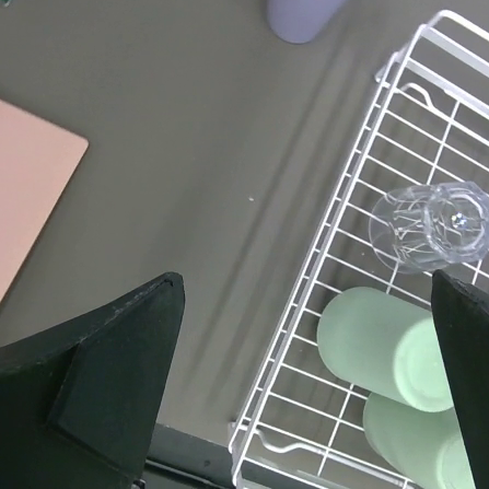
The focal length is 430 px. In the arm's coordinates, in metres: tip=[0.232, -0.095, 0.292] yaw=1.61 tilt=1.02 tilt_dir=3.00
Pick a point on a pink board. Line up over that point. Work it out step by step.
Pink board: pixel (2, 194)
Spot straight below the gripper: (225, 281)
Gap right in the picture ~ -0.195 m
Gap up in the picture ~ 0.075 m
Picture right, in the arm's axes = (cos(yaw), sin(yaw)) = (cos(1.61), sin(1.61)) = (-0.039, 0.999)
Picture up, in the arm's axes = (-sin(yaw), cos(yaw)) = (-0.999, -0.039)
Move = gap right * picture right + gap up * picture up = -0.195 * (-0.039, 0.999) + 0.075 * (-0.999, -0.039) = (-0.067, -0.198) m
New position = tip + move = (0.232, -0.095) + (-0.067, -0.198) = (0.165, -0.293) m
Distance to move = sqrt((-0.067)**2 + (-0.198)**2) = 0.209 m
Lined up before the move (within 0.02 m)? 0.209 >= 0.02, so no
